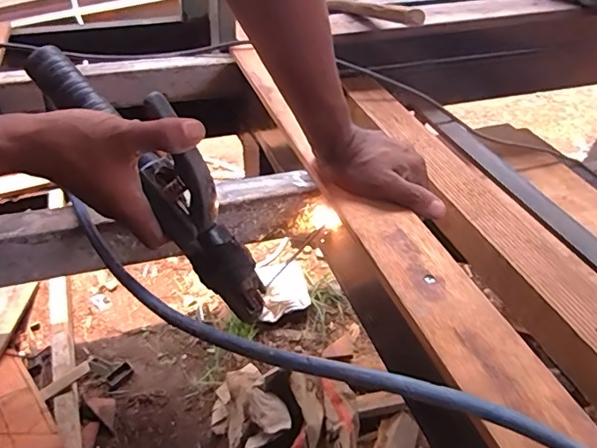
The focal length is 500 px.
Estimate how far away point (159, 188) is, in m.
0.378
